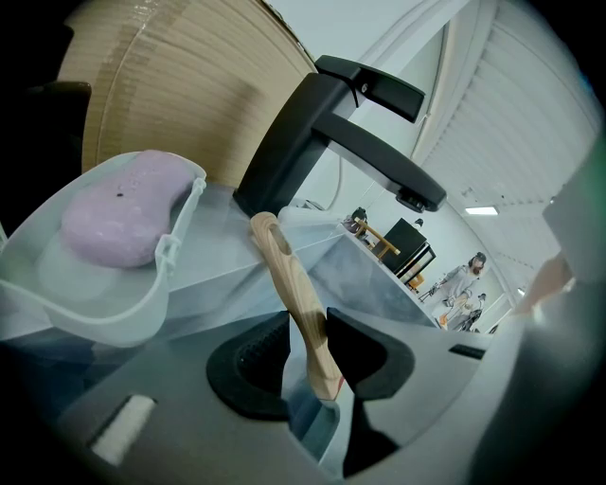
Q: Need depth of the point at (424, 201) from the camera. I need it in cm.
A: 7.6 centimetres
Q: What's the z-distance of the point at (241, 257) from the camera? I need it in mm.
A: 94 millimetres
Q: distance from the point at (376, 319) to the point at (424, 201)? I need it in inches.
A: 12.6 inches
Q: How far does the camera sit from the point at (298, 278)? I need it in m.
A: 0.102 metres
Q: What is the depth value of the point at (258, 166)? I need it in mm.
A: 121 millimetres
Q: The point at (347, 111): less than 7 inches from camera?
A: Yes
